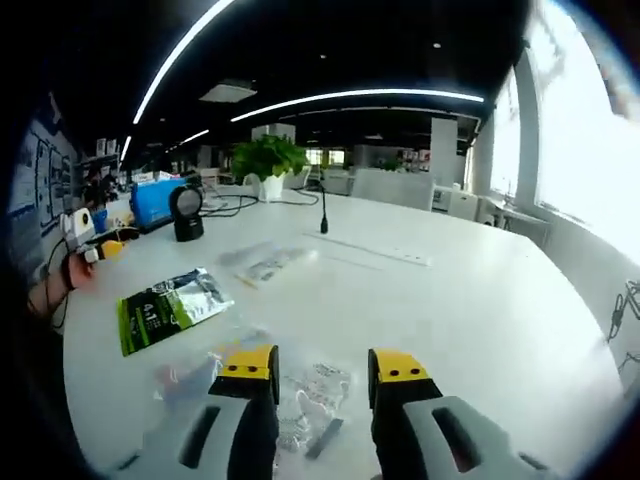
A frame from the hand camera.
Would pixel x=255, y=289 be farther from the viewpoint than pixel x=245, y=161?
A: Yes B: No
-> B
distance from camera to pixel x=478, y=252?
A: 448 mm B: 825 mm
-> A
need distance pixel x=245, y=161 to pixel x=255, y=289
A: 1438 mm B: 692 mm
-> B
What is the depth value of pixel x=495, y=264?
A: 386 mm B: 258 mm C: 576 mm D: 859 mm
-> A
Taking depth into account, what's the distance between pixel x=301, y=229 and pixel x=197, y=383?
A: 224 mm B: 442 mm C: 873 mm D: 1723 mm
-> B
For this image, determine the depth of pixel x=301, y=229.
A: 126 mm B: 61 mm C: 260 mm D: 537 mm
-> D
